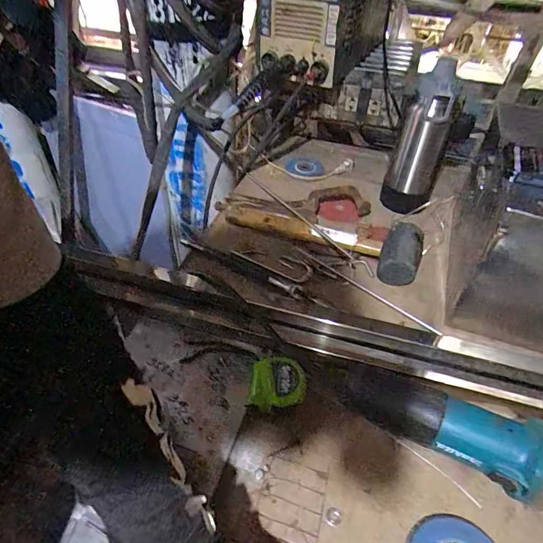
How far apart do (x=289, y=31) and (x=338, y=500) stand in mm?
668

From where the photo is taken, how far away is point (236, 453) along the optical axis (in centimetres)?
42.3

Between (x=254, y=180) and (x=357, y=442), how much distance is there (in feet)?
1.77

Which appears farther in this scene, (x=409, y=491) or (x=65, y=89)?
(x=65, y=89)

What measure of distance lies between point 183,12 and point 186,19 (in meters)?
0.02

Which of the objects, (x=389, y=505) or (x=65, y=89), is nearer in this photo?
(x=389, y=505)

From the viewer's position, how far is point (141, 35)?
2.533ft

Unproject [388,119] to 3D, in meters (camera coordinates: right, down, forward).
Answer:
(0.227, -0.295, 0.751)

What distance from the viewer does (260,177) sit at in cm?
80.0

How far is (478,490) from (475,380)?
0.417ft

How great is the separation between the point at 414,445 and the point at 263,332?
218 mm

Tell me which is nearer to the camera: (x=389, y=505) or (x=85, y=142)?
(x=389, y=505)

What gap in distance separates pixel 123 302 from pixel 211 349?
142mm

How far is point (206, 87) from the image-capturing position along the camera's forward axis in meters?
0.84

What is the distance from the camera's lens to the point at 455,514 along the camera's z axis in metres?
0.39

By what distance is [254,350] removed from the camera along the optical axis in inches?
19.84

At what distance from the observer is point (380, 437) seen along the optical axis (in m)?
0.43

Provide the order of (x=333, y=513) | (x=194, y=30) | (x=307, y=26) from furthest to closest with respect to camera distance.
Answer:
1. (x=194, y=30)
2. (x=307, y=26)
3. (x=333, y=513)

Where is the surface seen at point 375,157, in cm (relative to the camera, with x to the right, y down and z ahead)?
(23.3, -25.6, 87.3)

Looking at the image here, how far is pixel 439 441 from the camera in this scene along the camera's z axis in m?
0.40

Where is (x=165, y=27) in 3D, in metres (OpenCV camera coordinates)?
(-0.201, -0.460, 0.733)

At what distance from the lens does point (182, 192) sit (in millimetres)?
1013

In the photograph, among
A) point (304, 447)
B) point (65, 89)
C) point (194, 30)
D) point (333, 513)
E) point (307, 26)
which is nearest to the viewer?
point (333, 513)
